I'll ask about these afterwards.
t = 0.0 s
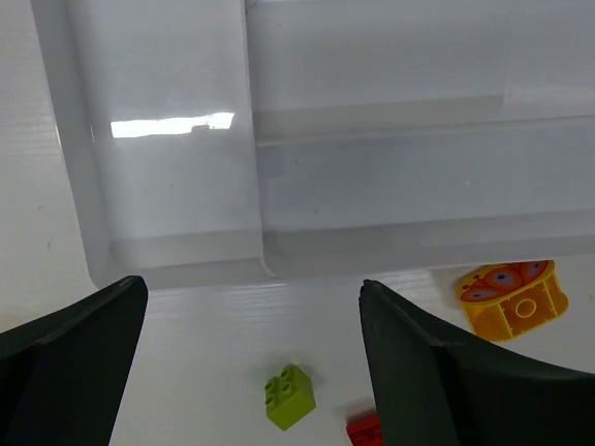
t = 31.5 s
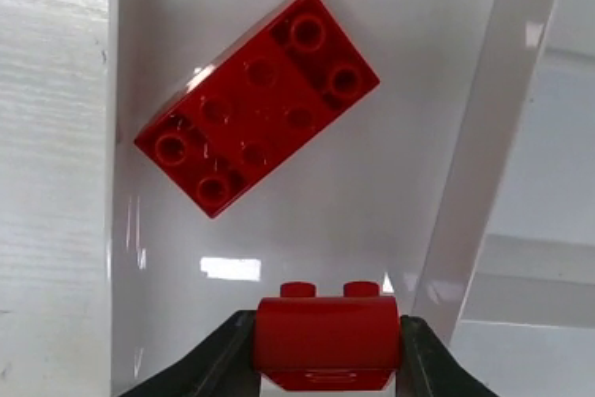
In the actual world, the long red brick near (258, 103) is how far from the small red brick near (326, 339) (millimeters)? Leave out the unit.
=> 73
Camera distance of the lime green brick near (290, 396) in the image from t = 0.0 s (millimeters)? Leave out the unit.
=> 286
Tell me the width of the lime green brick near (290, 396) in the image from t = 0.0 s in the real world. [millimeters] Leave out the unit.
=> 44
